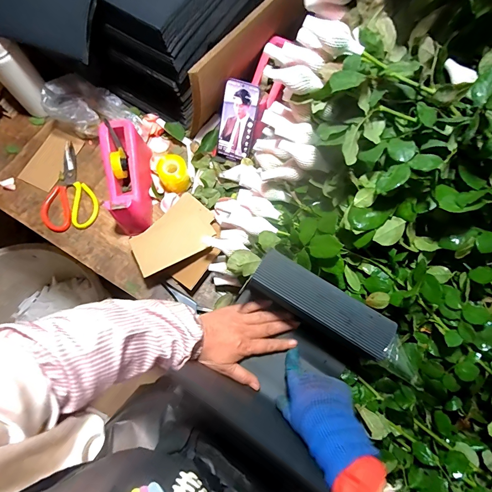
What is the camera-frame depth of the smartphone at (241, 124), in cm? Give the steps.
Edge pixels: (244, 81), (233, 160)
Real size across the view ≈ 16.7 cm
Size in the image = √((244 - 233)² + (160 - 81)²) = 80 px
Focal length ≈ 320 px
Distance = focal length × real size / size in the image = 320 × 16.7 / 80 = 66.8 cm
